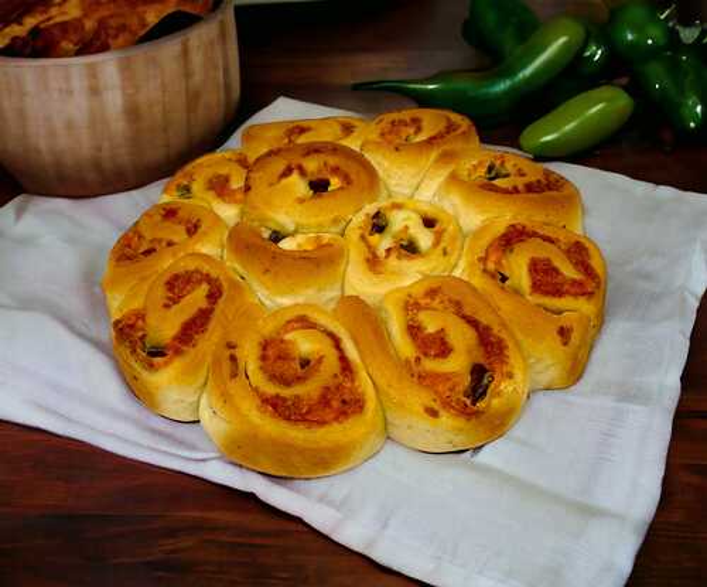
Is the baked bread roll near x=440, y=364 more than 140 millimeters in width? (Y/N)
N
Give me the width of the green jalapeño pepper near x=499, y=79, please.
I'd put it at 3.4 centimeters.
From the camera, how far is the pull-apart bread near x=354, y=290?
That's 66.0 centimeters.
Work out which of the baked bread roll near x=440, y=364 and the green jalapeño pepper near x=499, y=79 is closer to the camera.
The baked bread roll.
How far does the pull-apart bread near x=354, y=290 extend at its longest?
About 24.6 centimeters, I think.
